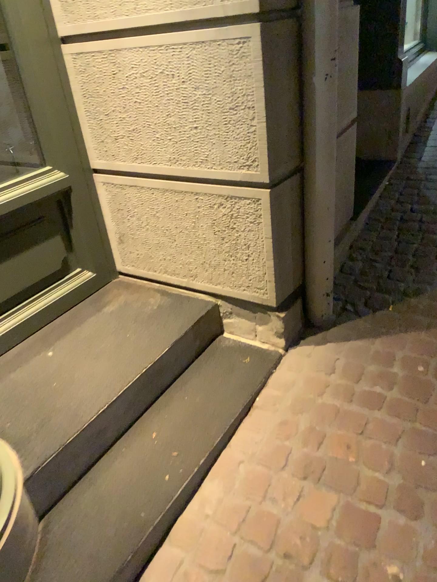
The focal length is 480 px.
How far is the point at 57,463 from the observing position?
1.36m

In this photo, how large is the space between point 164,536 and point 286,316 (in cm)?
89

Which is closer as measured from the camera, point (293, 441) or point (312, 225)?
point (293, 441)

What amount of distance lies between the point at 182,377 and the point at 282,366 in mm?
380

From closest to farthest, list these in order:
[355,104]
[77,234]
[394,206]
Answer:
[77,234] → [394,206] → [355,104]

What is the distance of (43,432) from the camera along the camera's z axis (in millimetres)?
1413

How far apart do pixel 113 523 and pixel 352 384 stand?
0.90m

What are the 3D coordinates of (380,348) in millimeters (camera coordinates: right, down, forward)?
(613, 238, 1809)

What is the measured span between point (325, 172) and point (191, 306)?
738mm

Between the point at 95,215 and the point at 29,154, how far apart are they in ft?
2.22

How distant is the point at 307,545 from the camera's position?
1.25m

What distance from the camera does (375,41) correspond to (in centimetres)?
293

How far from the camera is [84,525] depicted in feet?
4.26

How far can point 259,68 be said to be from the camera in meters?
1.39

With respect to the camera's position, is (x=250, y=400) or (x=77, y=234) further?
(x=77, y=234)

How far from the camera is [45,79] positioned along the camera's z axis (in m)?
1.71

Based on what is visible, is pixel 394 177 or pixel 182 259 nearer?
pixel 182 259

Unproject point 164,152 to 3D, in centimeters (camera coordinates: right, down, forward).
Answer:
(-19, -48, 173)

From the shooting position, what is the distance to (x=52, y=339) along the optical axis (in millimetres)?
1829

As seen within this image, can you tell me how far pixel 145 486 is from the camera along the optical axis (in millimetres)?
1386

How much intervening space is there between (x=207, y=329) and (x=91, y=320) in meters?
0.47

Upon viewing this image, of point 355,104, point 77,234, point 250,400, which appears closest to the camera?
point 250,400

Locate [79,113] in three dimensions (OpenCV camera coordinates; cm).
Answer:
(-53, -66, 186)
